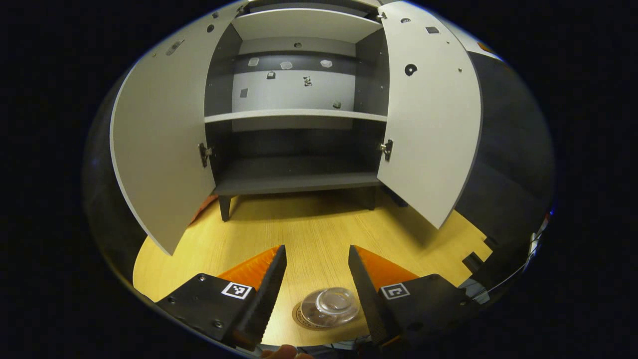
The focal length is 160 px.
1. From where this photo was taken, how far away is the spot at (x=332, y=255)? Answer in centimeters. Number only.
31.2
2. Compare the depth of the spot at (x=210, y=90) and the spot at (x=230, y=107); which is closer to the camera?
spot at (x=210, y=90)
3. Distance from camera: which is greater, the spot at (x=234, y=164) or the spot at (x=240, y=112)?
spot at (x=234, y=164)
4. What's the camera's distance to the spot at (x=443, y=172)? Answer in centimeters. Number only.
20.7
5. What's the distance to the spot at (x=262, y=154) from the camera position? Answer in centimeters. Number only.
56.5
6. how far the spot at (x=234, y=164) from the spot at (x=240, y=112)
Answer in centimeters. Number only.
24.7
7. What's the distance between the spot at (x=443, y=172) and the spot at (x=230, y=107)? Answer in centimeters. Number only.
68.2
